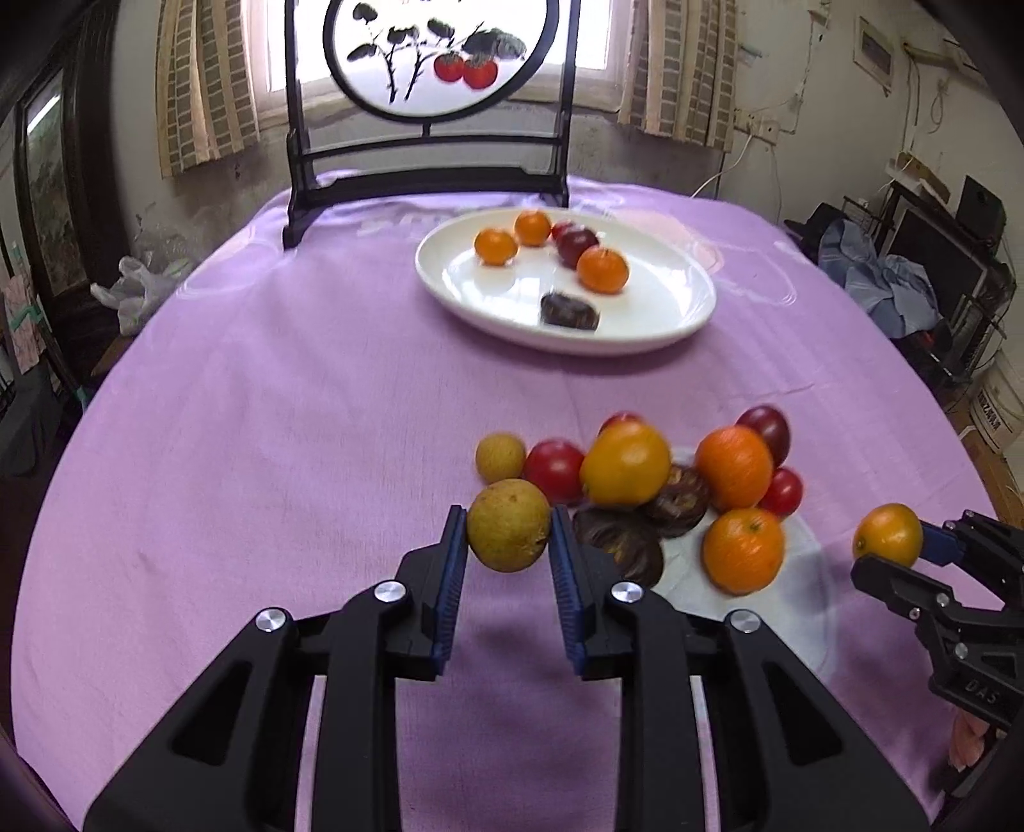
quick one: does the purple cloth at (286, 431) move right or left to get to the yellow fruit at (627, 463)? right
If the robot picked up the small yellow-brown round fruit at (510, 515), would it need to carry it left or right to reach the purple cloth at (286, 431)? left
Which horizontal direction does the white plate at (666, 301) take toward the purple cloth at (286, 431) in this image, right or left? left
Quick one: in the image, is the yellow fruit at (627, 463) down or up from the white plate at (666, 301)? down
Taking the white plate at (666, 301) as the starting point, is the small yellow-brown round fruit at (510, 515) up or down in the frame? down
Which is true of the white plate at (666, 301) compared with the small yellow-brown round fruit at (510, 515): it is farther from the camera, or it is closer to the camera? farther
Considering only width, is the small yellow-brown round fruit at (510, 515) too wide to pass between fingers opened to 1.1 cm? yes
